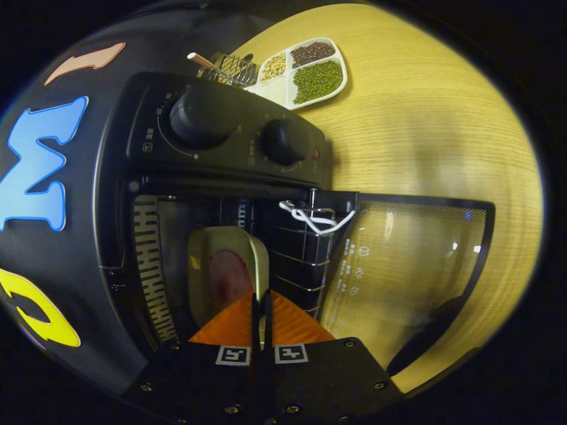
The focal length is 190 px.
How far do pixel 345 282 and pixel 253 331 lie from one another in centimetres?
13.3

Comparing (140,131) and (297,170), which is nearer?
(140,131)

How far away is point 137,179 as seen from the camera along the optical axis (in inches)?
2.66

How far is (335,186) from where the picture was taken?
19.2cm

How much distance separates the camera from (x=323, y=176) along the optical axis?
0.573 feet

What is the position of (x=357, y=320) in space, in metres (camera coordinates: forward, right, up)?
(0.171, 0.089, -0.137)

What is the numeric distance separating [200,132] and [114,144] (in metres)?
0.043

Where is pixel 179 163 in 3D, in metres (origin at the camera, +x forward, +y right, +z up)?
(0.077, -0.049, 0.027)

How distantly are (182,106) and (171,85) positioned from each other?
26 mm

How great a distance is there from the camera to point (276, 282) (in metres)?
0.172

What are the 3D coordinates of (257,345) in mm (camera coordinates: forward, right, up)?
(69, -10, -72)

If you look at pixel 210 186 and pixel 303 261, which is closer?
pixel 210 186

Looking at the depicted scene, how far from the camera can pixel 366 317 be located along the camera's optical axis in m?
0.164

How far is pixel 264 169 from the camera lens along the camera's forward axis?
119 mm

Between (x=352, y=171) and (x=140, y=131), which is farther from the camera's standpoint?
(x=352, y=171)

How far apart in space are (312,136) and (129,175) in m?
0.143

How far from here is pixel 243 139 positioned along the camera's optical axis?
0.339 feet

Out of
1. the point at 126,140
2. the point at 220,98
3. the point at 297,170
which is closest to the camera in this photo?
the point at 126,140

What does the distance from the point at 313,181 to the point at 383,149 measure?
7.8cm

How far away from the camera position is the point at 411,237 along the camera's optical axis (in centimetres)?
13.9

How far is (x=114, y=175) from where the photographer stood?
0.058 metres

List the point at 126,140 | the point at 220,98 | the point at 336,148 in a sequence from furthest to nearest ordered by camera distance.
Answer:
the point at 336,148, the point at 220,98, the point at 126,140

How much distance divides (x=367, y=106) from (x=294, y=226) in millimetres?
159
